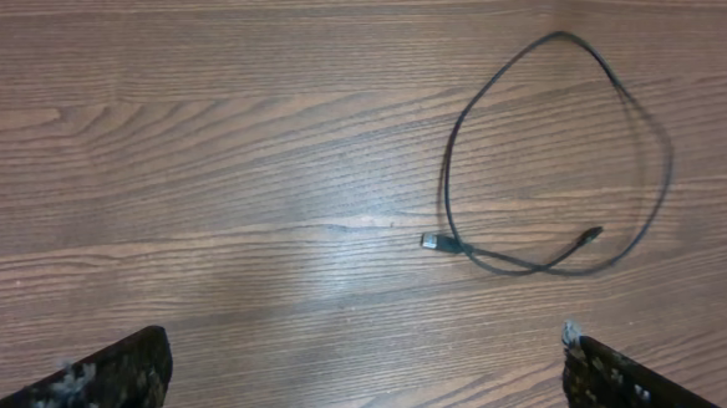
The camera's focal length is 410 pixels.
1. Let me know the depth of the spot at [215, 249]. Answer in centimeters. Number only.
35.8
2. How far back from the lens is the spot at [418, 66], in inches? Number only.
16.3
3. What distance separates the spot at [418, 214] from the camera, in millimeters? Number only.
389
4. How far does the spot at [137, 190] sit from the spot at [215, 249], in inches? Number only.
3.3
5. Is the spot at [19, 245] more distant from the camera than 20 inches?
No.
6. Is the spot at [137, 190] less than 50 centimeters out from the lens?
Yes.
